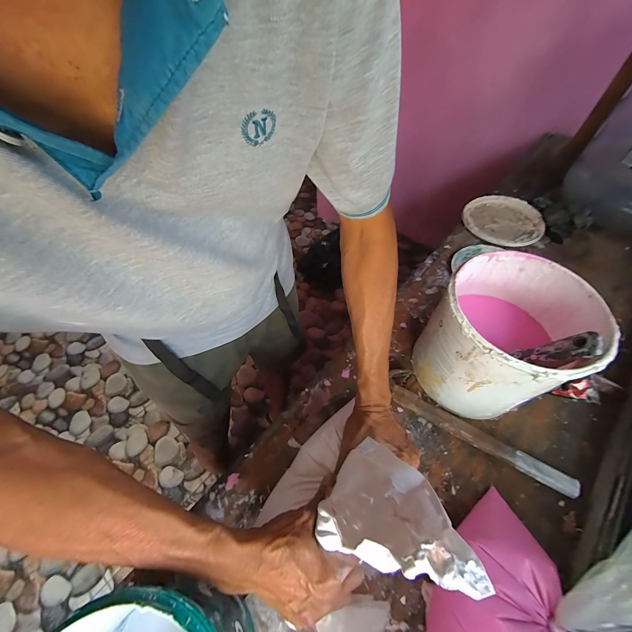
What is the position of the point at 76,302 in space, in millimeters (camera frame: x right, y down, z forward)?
(-175, -10, 207)

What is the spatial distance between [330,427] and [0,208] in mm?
350

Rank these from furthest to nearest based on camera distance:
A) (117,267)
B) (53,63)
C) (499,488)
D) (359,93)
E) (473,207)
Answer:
1. (473,207)
2. (499,488)
3. (117,267)
4. (359,93)
5. (53,63)

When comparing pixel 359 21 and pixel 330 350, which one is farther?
pixel 330 350

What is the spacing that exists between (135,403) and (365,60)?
140.0cm

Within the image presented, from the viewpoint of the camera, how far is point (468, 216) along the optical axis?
2.361ft

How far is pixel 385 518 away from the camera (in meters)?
0.23

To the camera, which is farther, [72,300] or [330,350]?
[330,350]

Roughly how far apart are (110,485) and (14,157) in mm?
237

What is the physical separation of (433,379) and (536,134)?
1010mm

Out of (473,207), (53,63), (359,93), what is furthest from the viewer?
(473,207)

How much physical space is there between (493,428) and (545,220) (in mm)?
559

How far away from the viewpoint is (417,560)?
16.1 centimetres

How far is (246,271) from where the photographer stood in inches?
12.45

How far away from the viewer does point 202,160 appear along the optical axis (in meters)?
0.20

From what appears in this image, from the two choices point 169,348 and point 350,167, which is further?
point 169,348

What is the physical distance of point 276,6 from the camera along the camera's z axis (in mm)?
151

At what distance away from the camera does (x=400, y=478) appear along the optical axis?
0.24m

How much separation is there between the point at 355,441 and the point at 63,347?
1.63 meters

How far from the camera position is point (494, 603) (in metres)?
0.28

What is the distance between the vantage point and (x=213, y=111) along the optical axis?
177 millimetres

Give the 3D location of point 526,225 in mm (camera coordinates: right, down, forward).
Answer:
(518, -224, 697)

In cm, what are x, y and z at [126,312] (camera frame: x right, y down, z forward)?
(-16.7, -0.3, 24.8)
